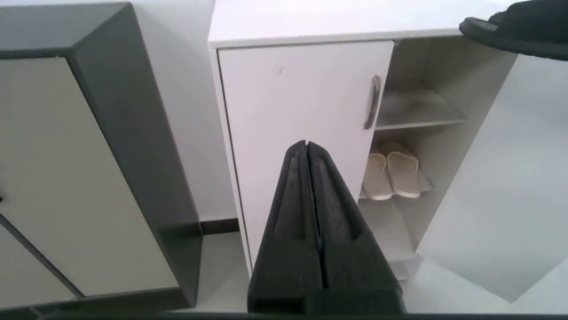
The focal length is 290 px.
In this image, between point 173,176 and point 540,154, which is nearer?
point 540,154

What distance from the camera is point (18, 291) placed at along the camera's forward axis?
62.2 centimetres

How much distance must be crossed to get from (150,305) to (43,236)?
35.4 cm

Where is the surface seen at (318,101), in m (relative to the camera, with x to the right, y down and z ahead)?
(0.050, -0.088, 0.411)

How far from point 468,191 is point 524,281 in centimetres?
24.4

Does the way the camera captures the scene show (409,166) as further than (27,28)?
Yes

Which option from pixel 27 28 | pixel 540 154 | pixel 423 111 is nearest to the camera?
pixel 27 28

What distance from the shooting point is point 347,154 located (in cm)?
48.0

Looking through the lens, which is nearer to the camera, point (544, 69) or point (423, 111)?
point (544, 69)

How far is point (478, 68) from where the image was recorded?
1.678ft

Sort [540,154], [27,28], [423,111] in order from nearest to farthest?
[27,28] → [540,154] → [423,111]

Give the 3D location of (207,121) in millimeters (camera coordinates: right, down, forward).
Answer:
(-180, -102, 693)

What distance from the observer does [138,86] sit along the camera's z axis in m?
0.516

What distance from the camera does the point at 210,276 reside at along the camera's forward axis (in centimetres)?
85.9

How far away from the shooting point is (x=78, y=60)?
1.123 feet

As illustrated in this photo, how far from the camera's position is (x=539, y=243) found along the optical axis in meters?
0.553

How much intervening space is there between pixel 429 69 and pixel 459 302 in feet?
2.114

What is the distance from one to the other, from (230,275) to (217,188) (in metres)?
0.262

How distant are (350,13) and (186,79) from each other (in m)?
0.364

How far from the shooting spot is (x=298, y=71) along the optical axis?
1.241 feet

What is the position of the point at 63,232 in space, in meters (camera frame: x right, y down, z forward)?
(-0.398, 0.124, 0.520)

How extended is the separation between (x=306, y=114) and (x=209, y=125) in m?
0.351

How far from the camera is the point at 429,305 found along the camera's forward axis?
0.801m
